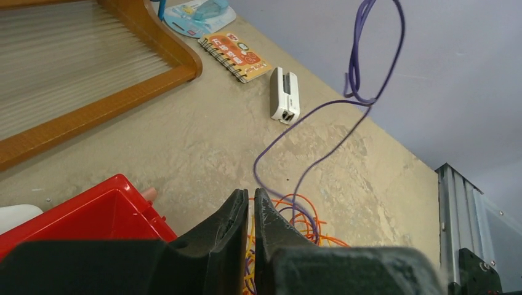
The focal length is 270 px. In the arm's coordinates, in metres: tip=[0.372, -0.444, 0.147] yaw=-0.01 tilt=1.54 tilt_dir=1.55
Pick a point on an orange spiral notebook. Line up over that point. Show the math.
Orange spiral notebook: pixel (229, 49)
Spot straight below the gripper: (197, 263)
Error right in the picture ≈ -0.010 m (measured parallel to the ground, though from here the point appears right of the landing spot)
Error up in the picture ≈ 0.324 m
Picture right, in the arm's axes = (cos(yaw), sin(yaw)) = (cos(-0.01), sin(-0.01)) = (1.000, -0.010)
Picture up, in the arm's axes = (-sin(yaw), cos(yaw)) = (0.010, 1.000)
Move = error right × picture right + error up × picture up = -0.010 × (1.000, -0.010) + 0.324 × (0.010, 1.000) = (-0.007, 0.324) m
Goal = tip + move = (0.372, -0.444) + (-0.007, 0.324) = (0.365, -0.120) m
Distance to move = √((-0.007)² + 0.324²) = 0.324 m
Lined up before the move (within 0.02 m)? 0.324 ≥ 0.02, so no
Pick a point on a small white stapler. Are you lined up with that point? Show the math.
Small white stapler: pixel (283, 82)
Spot straight below the gripper: (197, 263)
Error right in the picture ≈ 0.082 m
Error up in the picture ≈ 0.280 m
Picture right, in the arm's axes = (cos(yaw), sin(yaw)) = (cos(-0.01), sin(-0.01)) = (1.000, -0.010)
Picture up, in the arm's axes = (-sin(yaw), cos(yaw)) = (0.010, 1.000)
Move = error right × picture right + error up × picture up = 0.082 × (1.000, -0.010) + 0.280 × (0.010, 1.000) = (0.085, 0.279) m
Goal = tip + move = (0.372, -0.444) + (0.085, 0.279) = (0.457, -0.165) m
Distance to move = √(0.085² + 0.279²) = 0.292 m
Lined up (within 0.02 m)? 0.292 ≥ 0.02, so no
